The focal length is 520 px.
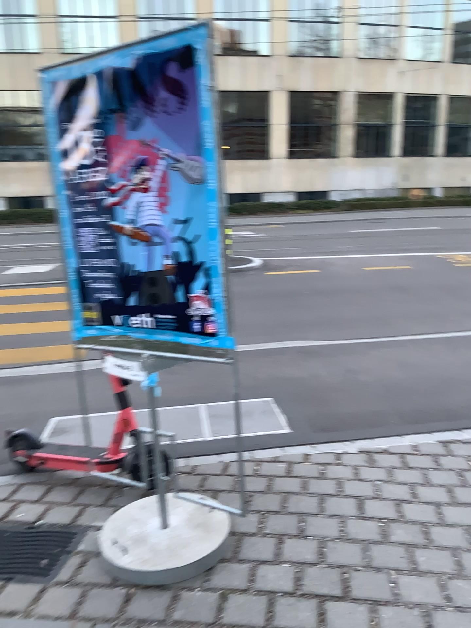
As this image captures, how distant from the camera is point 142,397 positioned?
4441 mm

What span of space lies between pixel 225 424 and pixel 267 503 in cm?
115

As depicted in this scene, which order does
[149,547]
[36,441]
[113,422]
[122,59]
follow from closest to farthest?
[122,59] → [149,547] → [36,441] → [113,422]

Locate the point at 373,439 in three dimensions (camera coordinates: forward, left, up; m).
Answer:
(3.56, -0.95, -0.90)

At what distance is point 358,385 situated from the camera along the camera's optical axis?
14.9ft

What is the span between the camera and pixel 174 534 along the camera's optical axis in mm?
2447

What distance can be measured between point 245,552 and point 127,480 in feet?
3.13

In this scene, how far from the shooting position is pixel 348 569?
88.8 inches

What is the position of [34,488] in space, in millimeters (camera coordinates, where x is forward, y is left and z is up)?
(3104, 1193, -1080)

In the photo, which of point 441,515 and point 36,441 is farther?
point 36,441

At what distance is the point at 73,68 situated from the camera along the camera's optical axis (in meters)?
2.22

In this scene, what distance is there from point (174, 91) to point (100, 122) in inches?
15.7

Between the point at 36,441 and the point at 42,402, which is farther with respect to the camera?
the point at 42,402

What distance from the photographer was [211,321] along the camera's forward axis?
7.03 feet

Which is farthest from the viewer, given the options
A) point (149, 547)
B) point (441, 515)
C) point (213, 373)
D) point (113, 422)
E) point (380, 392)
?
point (213, 373)

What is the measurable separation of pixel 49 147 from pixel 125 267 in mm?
678

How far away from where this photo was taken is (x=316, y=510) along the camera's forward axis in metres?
2.70

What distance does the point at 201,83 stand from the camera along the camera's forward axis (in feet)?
6.35

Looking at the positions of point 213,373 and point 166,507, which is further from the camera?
point 213,373

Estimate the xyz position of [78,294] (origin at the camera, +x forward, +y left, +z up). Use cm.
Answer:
(247, 74, 6)

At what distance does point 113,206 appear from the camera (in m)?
2.25

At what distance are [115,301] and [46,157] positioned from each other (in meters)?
0.76

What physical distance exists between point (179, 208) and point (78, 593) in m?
1.68
